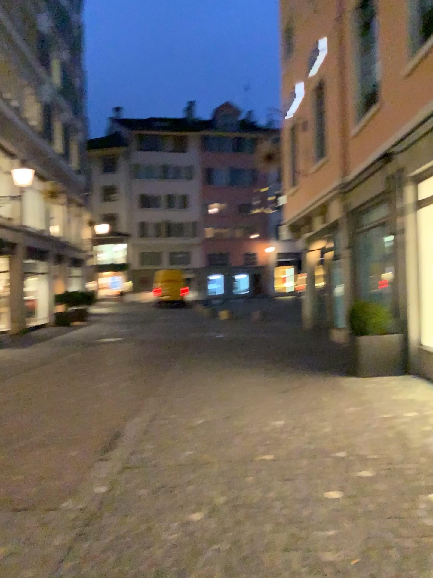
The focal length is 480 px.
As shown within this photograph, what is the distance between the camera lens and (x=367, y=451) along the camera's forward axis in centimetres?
374

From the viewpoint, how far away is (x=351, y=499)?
2916mm

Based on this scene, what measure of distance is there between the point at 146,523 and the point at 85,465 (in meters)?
1.13

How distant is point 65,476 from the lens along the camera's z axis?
11.5ft

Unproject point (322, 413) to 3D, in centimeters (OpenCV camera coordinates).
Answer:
(107, 131, 479)

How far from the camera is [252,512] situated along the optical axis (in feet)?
9.21

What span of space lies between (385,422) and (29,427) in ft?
11.2

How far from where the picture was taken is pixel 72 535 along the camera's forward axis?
2.68 m

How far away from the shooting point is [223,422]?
15.2 feet

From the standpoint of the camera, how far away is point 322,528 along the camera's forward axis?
2.59 meters

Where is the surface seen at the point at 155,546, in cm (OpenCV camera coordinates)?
(-32, 140, 255)

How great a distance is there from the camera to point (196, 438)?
4227mm

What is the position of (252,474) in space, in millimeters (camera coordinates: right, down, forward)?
(260, 1342, 3354)

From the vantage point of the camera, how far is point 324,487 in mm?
3084
